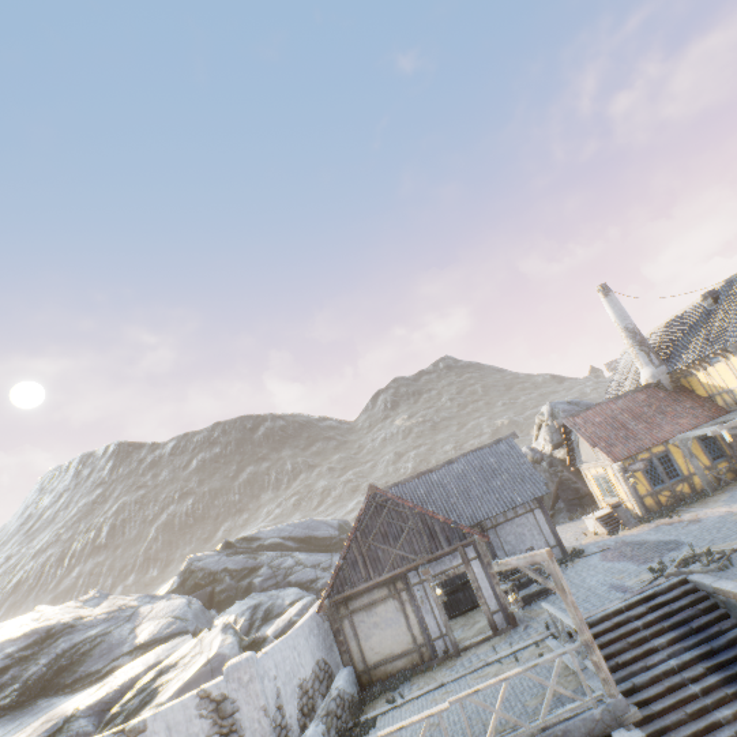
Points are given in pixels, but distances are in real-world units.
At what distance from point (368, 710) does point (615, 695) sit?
24.8ft

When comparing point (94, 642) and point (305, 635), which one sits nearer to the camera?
point (305, 635)

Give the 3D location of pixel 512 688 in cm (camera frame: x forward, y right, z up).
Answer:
(1090, 363, -802)

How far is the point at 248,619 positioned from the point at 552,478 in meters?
20.5

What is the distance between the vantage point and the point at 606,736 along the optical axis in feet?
28.6

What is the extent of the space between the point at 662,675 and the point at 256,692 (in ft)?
33.0

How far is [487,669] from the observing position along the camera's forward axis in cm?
1250

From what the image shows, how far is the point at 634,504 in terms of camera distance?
20684 mm

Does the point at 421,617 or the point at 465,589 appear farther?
the point at 465,589

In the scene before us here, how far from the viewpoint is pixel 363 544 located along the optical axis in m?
15.4

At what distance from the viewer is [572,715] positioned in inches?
348

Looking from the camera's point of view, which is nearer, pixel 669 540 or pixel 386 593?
pixel 386 593

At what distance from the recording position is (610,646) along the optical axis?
39.3 feet

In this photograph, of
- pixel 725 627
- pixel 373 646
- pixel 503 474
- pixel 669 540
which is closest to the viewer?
pixel 725 627

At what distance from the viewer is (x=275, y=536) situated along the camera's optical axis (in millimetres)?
34508

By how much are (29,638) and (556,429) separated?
104 ft

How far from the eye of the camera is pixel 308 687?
12.6 m

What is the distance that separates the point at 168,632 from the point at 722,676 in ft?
71.5

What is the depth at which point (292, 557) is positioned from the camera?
104 ft

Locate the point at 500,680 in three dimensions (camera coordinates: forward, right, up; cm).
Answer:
(902, 275, -647)

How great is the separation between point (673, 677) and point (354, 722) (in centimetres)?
852

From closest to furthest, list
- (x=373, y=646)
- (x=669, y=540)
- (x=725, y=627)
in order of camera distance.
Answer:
(x=725, y=627) → (x=373, y=646) → (x=669, y=540)

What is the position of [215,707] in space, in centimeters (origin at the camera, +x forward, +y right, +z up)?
(1032, -350, -787)
